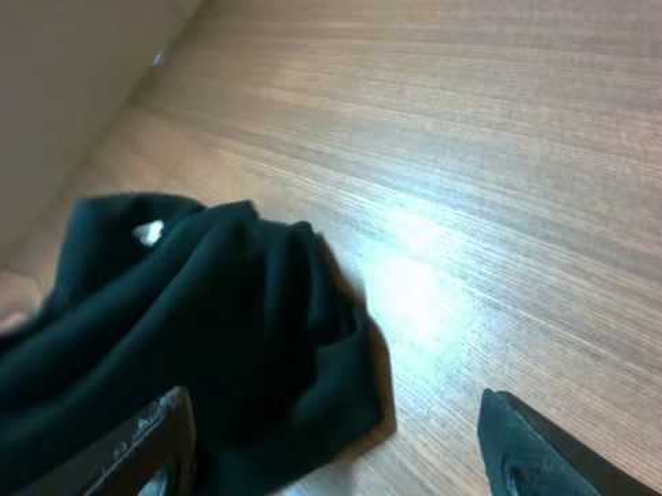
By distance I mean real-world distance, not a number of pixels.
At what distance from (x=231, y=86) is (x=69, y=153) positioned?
0.323 m

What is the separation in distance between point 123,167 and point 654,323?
0.608 m

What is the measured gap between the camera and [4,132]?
0.637 metres

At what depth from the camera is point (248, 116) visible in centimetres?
49.4

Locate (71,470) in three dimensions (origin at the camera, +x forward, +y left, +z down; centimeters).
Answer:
(6.2, 3.5, 3.0)

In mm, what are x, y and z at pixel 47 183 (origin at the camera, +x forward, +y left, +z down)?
(694, 432, -98)

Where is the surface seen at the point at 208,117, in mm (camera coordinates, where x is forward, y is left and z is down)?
(541, 146, -157)

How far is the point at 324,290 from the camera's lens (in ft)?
0.962

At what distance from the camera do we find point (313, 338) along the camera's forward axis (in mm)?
282

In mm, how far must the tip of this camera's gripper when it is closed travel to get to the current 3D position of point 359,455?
191

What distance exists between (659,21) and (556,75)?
0.217ft

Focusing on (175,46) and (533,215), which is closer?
(533,215)

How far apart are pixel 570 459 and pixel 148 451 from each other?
6.4 cm

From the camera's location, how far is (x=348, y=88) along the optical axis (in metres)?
0.420

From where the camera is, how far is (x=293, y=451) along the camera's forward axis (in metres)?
0.261

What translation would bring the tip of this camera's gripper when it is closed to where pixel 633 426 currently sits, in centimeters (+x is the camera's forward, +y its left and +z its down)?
(10.4, -13.6, 4.7)

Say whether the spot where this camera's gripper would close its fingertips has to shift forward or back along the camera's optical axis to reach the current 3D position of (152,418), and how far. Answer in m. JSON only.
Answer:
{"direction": "back", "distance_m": 0.018}

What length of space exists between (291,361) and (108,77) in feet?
2.019

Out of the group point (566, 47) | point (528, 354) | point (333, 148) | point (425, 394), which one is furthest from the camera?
point (333, 148)

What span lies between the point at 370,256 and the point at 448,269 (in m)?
0.061

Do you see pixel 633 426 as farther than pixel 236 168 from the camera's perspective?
No

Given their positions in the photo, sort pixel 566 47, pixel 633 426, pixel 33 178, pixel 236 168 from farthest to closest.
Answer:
pixel 33 178
pixel 236 168
pixel 566 47
pixel 633 426

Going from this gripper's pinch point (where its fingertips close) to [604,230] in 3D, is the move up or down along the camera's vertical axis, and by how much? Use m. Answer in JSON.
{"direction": "up", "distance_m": 0.044}

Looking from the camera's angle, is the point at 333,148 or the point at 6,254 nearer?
the point at 333,148

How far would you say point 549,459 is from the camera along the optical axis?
6.5 centimetres

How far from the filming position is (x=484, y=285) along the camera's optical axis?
0.266 meters

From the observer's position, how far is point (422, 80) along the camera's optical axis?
37.1 cm
